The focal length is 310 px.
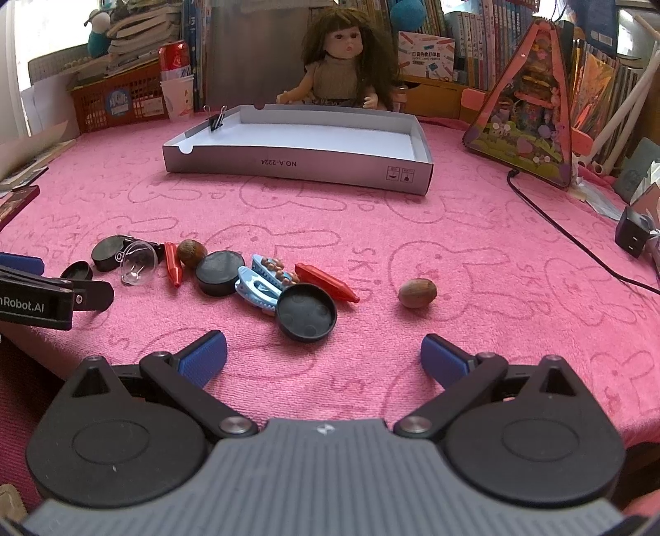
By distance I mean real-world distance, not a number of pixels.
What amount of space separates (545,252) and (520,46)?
0.303 meters

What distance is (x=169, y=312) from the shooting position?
17.3cm

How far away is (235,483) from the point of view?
0.040m

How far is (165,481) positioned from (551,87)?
20.62 inches

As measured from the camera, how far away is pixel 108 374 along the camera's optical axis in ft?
0.217

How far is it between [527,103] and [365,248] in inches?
14.57

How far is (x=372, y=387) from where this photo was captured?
14.2 centimetres

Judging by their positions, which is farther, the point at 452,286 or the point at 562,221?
the point at 562,221

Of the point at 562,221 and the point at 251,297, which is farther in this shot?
the point at 562,221

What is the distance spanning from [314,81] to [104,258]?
1.587ft

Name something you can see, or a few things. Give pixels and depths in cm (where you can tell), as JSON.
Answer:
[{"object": "blue hair clip", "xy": [258, 289], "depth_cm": 17.9}, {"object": "black lid", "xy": [306, 312], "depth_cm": 16.7}, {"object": "binder clip", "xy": [217, 118], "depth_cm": 40.8}, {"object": "black puck", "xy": [220, 273], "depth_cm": 18.6}, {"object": "black cable", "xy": [569, 239]}, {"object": "grey-and-white shallow box", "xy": [297, 167], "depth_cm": 30.0}]

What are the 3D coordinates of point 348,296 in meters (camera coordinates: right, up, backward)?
(0.013, -0.019, -0.178)

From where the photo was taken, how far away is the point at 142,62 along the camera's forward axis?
49.8 centimetres

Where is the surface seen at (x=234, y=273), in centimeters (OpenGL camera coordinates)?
(-5.8, -0.7, -18.6)

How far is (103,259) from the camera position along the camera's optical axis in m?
0.191

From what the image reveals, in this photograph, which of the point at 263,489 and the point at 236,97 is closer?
the point at 263,489

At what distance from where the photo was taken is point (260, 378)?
5.68 inches

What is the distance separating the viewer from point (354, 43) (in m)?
0.436
